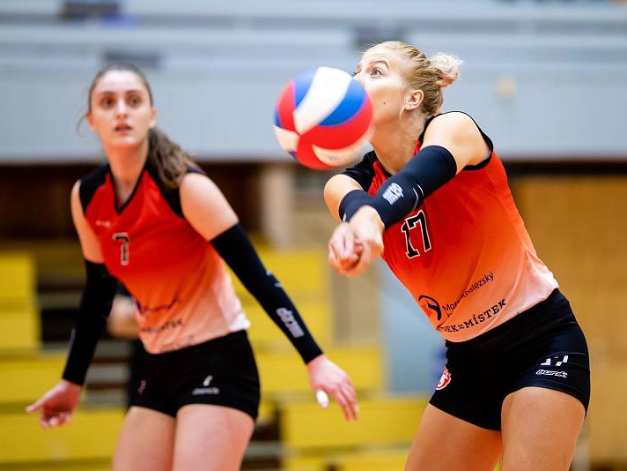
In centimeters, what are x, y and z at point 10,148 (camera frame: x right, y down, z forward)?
(-251, -72, 1453)

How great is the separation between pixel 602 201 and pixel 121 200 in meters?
13.5

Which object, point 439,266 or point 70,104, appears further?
point 70,104

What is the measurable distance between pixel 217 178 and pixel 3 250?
291cm

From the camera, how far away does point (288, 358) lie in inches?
572

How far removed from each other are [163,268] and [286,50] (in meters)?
9.31

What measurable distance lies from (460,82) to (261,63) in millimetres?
1731

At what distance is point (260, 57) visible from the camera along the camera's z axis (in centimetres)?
1563

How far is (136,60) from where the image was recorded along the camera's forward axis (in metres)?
15.1

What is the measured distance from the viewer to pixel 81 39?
48.9 feet

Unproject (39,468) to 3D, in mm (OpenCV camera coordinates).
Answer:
(-2095, 1779, 13413)

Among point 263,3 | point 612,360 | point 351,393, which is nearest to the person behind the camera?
point 351,393

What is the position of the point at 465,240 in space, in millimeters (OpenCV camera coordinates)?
(464, 15, 5373)

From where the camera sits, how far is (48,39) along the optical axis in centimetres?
1481

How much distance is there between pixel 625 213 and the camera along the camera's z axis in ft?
64.3

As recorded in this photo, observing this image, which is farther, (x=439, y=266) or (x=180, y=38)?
(x=180, y=38)

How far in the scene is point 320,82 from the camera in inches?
196

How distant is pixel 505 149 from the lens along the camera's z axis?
611 inches

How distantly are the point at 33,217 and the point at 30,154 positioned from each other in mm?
4159

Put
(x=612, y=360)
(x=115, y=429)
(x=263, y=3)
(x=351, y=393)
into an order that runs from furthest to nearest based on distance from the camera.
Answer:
(x=612, y=360)
(x=263, y=3)
(x=115, y=429)
(x=351, y=393)

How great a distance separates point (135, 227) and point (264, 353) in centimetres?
823

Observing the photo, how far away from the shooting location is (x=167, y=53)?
15.3 m

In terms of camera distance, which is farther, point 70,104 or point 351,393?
point 70,104
